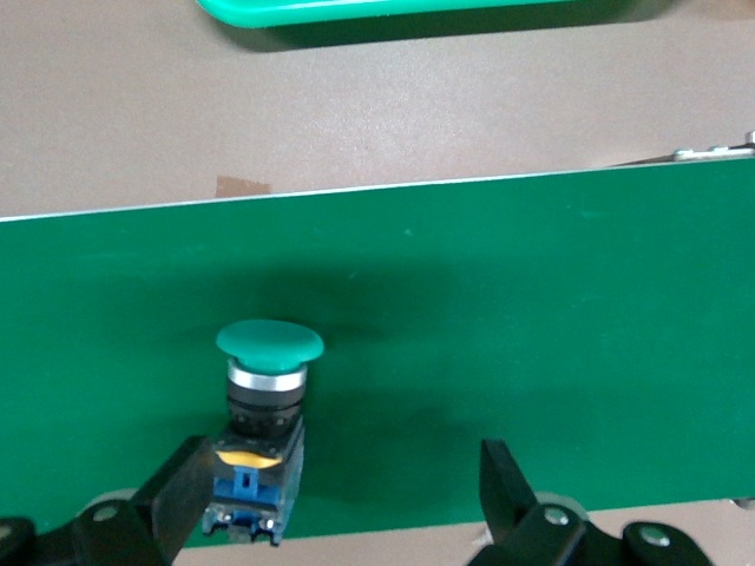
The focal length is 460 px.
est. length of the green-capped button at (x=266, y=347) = 3.9cm
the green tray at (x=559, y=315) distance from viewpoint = 18.6cm
